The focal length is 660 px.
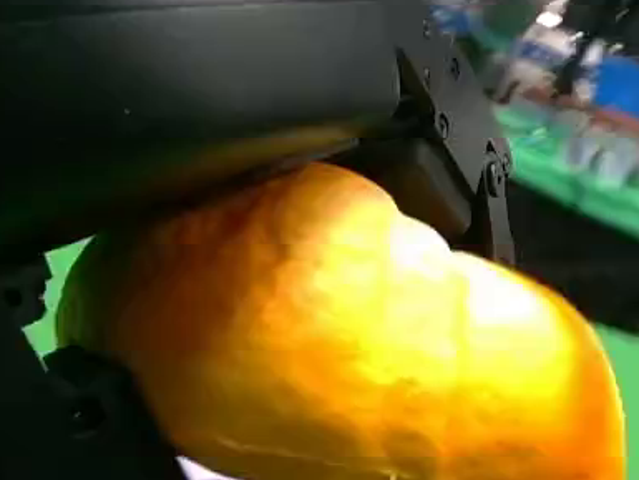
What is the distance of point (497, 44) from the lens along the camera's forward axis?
1645 millimetres

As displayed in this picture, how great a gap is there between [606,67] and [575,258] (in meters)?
0.316

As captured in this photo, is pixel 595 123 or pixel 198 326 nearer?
pixel 198 326

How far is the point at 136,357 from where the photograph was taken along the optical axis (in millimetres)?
87

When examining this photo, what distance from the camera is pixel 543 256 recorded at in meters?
0.946

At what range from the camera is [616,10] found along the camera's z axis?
2275 mm

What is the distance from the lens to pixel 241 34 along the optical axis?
72 millimetres

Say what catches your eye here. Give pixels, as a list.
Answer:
- bread roll (354,356)

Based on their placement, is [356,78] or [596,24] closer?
[356,78]

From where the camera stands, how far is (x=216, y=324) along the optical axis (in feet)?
0.274

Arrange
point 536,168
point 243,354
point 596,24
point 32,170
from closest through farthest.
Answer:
point 32,170 < point 243,354 < point 536,168 < point 596,24

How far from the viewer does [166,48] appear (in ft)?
0.219

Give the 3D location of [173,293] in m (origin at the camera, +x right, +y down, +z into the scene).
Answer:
(-0.018, 0.007, 0.087)

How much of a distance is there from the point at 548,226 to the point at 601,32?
172.0 centimetres

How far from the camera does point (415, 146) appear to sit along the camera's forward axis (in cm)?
12.7

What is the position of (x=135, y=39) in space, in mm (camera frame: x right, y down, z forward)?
(-17, -18, 65)

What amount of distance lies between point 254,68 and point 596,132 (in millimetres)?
1009

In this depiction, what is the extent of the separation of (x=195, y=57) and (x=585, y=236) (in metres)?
0.956
